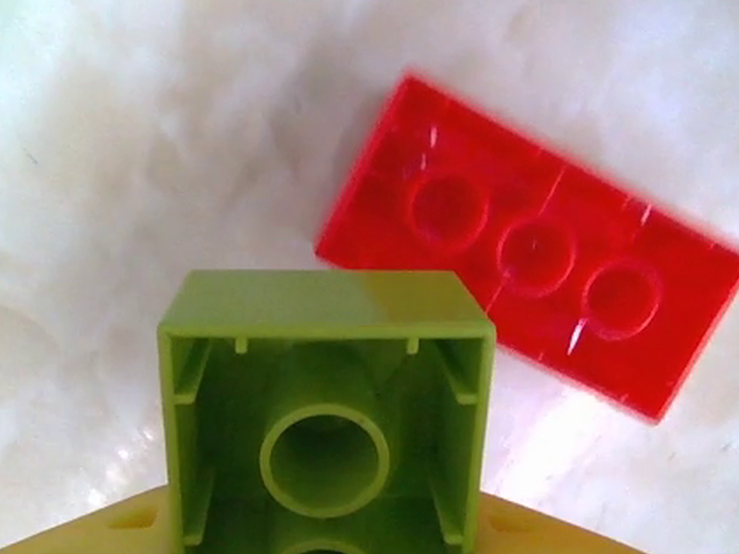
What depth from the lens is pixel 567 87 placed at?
13.0 cm

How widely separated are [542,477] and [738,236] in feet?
0.198

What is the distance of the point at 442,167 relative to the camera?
0.352ft

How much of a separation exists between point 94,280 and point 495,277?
0.238ft

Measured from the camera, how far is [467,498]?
71 millimetres

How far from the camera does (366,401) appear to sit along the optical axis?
72 millimetres

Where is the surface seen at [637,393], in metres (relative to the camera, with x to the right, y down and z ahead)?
(0.044, 0.019, 0.117)

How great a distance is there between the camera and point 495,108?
0.424 ft

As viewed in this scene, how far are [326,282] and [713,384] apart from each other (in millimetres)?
100

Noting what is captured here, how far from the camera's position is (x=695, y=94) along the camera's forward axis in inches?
5.24

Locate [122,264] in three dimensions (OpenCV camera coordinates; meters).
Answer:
(-0.046, -0.002, 0.126)

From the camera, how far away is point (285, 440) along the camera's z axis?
0.260ft

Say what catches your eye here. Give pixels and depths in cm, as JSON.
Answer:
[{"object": "lime green brick", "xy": [322, 373], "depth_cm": 7.4}, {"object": "lone red brick", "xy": [535, 266], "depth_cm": 11.2}]

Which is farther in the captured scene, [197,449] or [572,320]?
[572,320]

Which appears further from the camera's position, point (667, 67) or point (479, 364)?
point (667, 67)

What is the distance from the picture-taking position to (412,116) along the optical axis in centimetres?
10.6

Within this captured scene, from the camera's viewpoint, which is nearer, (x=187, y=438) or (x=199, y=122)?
(x=187, y=438)

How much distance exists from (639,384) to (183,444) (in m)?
0.079
